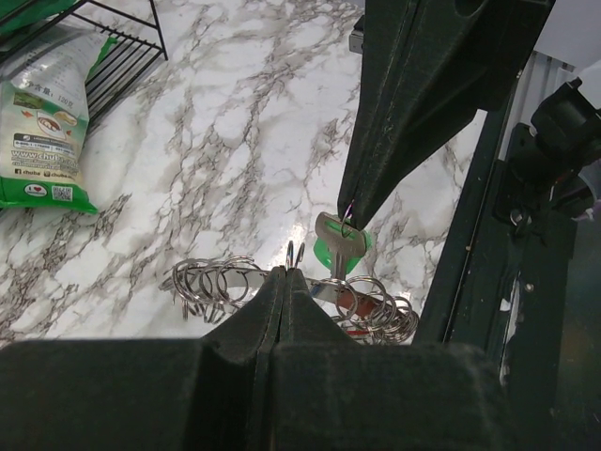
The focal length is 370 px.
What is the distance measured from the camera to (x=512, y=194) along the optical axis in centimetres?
51.7

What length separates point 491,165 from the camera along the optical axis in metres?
0.548

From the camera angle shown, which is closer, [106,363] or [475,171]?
[106,363]

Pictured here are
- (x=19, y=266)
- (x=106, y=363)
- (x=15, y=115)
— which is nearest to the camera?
(x=106, y=363)

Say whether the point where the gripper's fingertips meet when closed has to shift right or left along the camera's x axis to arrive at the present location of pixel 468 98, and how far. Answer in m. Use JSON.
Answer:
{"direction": "right", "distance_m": 0.077}

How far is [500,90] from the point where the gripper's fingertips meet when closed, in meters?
0.118

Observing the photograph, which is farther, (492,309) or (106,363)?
(492,309)

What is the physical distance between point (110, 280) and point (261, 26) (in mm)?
493

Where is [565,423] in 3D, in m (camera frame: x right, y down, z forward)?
(0.277, 0.203, 0.383)

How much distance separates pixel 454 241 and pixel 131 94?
49.5 cm

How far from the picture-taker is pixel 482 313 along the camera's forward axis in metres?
0.433

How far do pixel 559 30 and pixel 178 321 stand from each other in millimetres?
781

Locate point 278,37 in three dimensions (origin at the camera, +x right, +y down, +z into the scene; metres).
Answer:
(-0.042, -0.331, 0.628)

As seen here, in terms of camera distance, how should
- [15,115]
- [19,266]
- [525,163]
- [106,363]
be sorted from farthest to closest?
[525,163] → [19,266] → [15,115] → [106,363]

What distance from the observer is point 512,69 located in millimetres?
144

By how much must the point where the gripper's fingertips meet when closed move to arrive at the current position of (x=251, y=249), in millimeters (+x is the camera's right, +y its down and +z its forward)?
(-55, 4, 287)

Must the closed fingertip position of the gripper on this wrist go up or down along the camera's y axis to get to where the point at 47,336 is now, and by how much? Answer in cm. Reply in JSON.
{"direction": "down", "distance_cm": 8.8}

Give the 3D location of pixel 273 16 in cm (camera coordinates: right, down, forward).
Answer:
(-5.2, -38.2, 65.3)

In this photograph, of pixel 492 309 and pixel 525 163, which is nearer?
pixel 492 309

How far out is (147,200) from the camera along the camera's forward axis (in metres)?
0.450

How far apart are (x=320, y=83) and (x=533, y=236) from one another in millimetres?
384

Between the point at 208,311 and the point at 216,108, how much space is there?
299 millimetres

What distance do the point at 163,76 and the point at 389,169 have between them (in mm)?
528

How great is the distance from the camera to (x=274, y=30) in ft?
2.083

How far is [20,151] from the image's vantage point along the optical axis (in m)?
0.367

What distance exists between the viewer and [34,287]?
15.18 inches

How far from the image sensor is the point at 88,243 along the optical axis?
1.364ft
